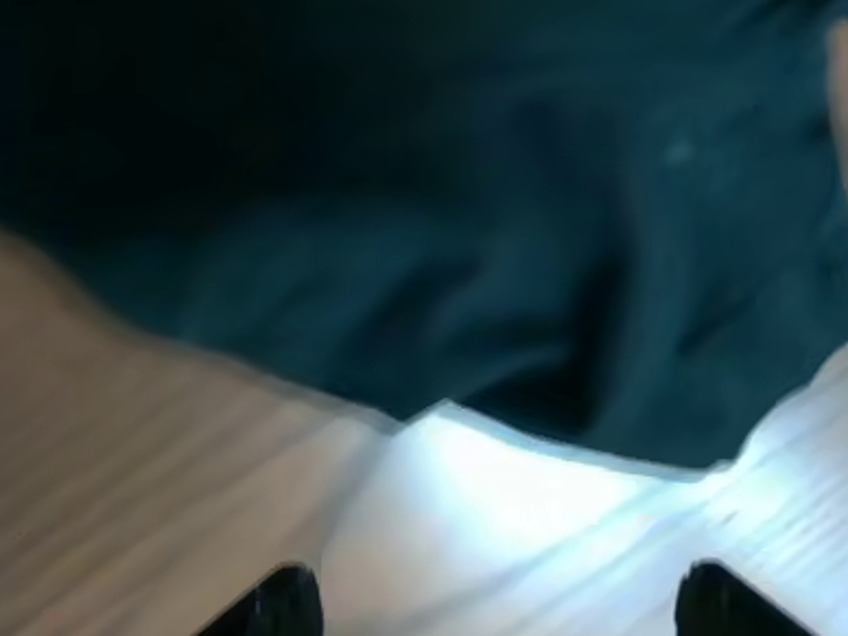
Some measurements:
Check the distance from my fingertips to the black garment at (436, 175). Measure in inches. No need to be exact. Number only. 4
